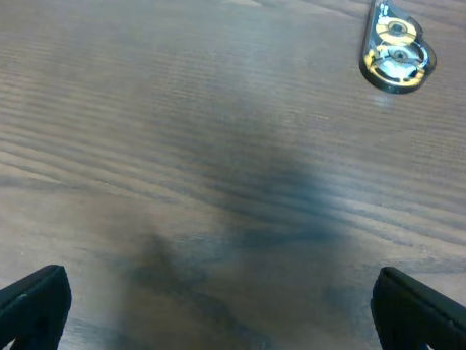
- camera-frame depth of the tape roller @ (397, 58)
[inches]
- Roughly 8.8 inches.
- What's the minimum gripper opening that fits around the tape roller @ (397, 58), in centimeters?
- Roughly 5.7 centimeters.
